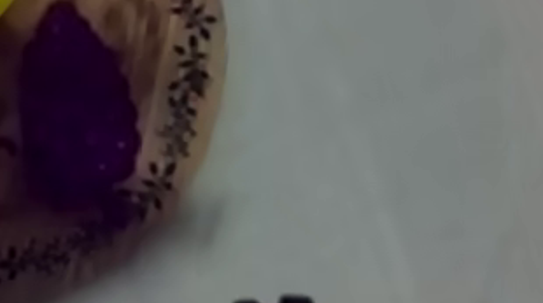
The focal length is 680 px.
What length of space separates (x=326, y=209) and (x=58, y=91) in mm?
190

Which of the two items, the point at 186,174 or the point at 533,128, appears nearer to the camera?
the point at 186,174

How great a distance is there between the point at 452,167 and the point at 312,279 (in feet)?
0.45

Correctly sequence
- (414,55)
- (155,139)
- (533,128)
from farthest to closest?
(533,128) → (414,55) → (155,139)

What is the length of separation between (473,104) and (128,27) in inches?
10.28

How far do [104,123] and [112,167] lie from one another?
0.02 meters

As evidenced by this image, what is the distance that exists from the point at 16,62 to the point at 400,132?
0.26 meters

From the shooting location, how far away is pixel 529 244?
507mm

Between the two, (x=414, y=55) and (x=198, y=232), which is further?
(x=414, y=55)

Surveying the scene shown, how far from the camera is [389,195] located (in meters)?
0.46

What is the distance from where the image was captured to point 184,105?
0.40 m

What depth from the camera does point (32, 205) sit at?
359mm

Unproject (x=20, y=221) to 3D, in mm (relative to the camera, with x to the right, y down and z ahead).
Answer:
(-138, 38, 355)

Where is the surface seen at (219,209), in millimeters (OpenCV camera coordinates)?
(-31, 35, 409)

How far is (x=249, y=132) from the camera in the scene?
42.2 centimetres

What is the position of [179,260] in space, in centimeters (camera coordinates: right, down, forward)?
(-5.4, 6.4, 39.4)

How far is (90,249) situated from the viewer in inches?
14.39

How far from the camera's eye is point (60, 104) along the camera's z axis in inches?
13.08

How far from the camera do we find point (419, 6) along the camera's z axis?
48.6 cm

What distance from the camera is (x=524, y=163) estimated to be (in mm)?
513

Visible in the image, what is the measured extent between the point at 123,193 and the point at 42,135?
65 millimetres

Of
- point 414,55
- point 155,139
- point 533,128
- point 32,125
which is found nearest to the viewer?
point 32,125

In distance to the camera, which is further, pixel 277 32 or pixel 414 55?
pixel 414 55
